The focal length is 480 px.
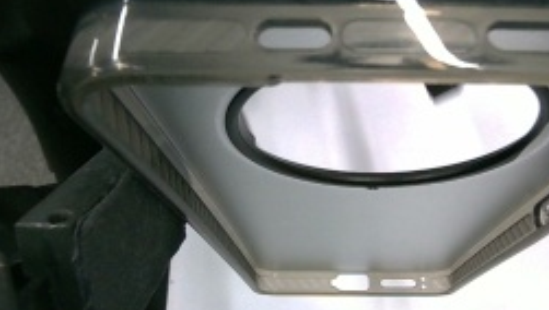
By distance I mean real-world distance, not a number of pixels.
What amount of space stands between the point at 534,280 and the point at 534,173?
21.3cm

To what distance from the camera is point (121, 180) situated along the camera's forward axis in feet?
0.257

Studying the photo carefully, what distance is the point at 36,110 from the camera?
0.500m

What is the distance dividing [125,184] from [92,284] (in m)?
0.016

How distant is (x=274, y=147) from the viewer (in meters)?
0.321

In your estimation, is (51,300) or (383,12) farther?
(51,300)

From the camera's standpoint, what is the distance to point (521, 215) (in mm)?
89

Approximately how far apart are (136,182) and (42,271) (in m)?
0.019

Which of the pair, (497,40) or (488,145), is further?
(488,145)

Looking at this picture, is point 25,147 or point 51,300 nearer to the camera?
point 51,300

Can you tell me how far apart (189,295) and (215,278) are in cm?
1.6

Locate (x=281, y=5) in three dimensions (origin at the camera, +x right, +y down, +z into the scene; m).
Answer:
(0.001, -0.015, 0.047)

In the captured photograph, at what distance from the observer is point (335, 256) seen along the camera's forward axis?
0.140 m

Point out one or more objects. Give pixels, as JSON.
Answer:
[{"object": "case", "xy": [366, 232]}]

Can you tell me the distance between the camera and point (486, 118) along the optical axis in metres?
0.320

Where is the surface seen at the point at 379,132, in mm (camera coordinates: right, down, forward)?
(73, -16, 320)

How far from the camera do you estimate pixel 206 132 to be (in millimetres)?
69

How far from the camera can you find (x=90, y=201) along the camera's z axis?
7.3 centimetres
